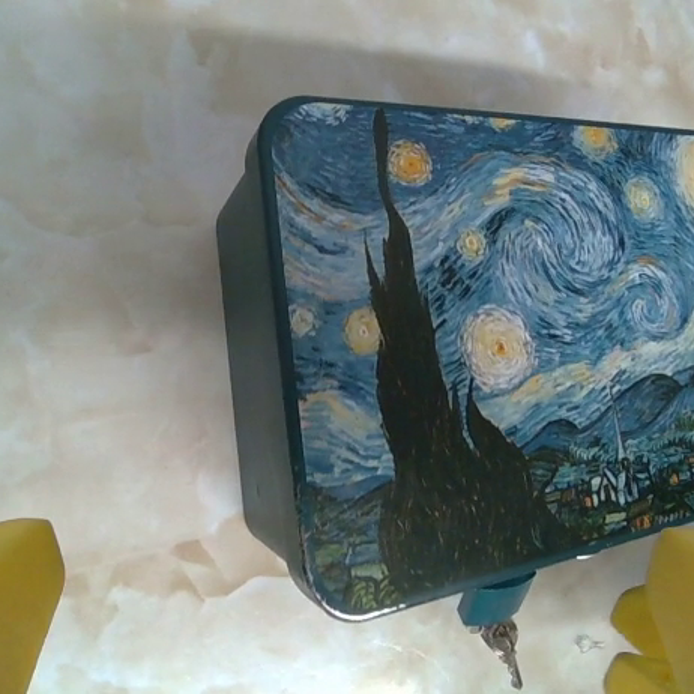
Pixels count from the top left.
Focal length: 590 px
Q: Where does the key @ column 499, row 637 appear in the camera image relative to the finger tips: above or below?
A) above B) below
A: B) below
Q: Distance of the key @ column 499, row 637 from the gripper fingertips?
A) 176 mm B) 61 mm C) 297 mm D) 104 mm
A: A) 176 mm
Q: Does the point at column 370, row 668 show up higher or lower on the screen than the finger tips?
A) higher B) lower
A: B) lower
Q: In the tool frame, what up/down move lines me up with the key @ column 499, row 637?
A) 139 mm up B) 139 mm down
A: B) 139 mm down
